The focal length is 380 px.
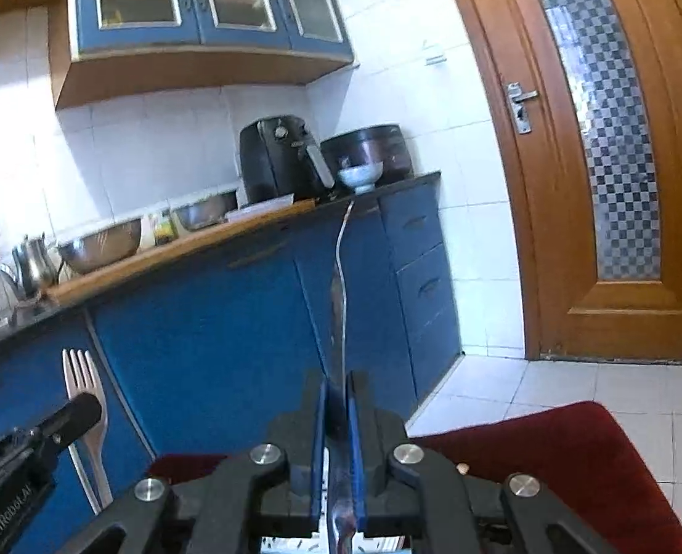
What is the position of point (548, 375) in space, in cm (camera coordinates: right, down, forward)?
(80.0, 37.3, 126.7)

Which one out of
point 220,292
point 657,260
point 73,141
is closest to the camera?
point 220,292

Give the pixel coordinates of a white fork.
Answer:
[96, 446]

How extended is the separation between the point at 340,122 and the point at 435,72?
499mm

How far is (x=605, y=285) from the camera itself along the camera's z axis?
1.122 metres

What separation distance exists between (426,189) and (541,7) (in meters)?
0.839

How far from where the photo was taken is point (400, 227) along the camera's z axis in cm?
122.7

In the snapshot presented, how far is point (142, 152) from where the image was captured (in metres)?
1.056

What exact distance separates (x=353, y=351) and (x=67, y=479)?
0.784 meters

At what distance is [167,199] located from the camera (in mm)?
1132

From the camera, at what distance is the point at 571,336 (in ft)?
4.110

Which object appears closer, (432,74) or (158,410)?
(158,410)

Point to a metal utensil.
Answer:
[342,289]

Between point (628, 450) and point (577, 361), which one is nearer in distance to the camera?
point (628, 450)

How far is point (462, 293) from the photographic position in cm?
151.8

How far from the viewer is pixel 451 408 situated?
50.32 inches

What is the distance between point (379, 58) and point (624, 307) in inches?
53.24

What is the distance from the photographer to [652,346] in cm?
103.5

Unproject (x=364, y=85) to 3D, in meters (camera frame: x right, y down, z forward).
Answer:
(0.102, -0.808, 1.445)

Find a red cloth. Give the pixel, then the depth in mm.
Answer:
(596, 467), 256 mm
